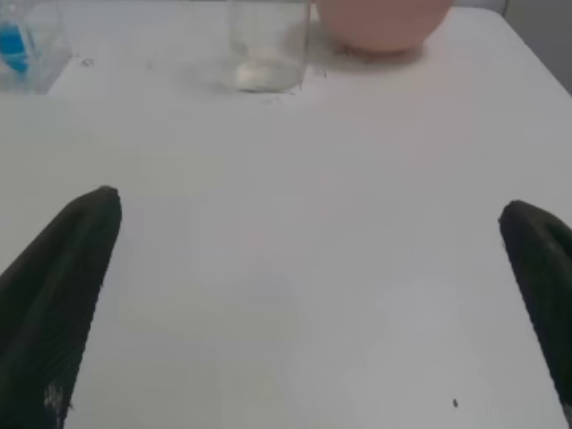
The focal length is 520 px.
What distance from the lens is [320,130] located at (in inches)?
16.74

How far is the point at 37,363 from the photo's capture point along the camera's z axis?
0.250 feet

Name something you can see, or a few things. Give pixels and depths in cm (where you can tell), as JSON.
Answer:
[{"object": "bowl", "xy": [387, 0], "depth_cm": 46.9}, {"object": "beaker", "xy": [270, 22]}]

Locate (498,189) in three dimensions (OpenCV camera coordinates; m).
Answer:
(0.150, -0.018, 0.371)

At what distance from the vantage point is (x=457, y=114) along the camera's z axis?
0.45 m

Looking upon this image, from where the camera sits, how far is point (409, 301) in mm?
287

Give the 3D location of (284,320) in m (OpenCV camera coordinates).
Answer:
(-0.001, 0.057, 0.273)

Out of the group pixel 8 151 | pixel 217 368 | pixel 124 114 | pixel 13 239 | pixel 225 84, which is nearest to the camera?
pixel 217 368

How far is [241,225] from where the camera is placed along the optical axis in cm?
33.2

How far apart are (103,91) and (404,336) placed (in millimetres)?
353

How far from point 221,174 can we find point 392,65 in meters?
0.25

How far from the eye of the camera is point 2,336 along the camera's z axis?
7.6 centimetres

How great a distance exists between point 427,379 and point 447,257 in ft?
0.30

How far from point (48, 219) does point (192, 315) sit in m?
0.13

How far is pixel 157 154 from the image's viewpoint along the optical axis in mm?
394

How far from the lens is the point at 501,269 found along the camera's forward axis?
309 millimetres

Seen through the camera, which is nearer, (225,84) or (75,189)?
(75,189)

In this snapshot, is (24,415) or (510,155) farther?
(510,155)
